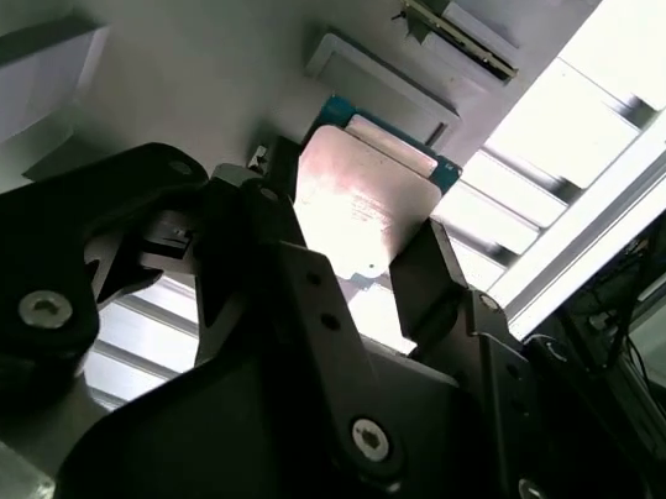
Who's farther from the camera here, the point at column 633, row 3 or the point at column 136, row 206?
The point at column 633, row 3
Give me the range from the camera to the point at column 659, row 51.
0.179 m
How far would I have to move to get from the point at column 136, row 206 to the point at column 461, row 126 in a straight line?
0.136 m
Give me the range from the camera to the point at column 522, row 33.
0.170 m
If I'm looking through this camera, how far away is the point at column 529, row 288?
0.241 m
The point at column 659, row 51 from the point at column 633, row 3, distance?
0.022 m
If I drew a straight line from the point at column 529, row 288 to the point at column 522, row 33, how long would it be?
0.122 m
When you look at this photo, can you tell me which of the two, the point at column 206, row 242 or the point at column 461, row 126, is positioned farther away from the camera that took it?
The point at column 461, row 126
